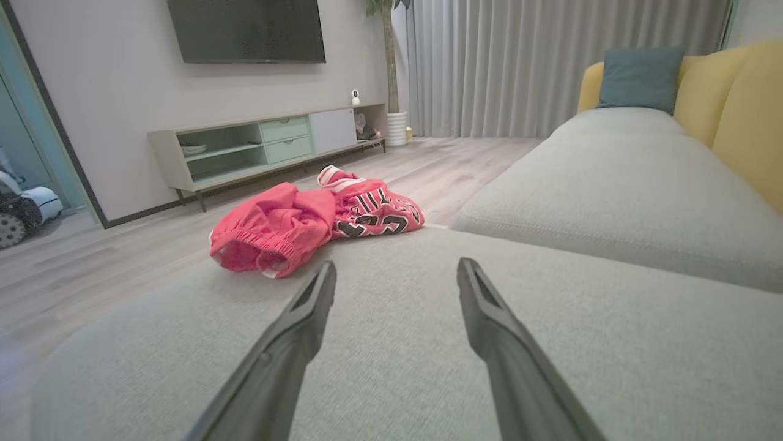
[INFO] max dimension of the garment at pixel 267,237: 18 cm
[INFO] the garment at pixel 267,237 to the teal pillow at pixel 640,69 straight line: 270 cm
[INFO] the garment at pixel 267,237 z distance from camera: 35 cm
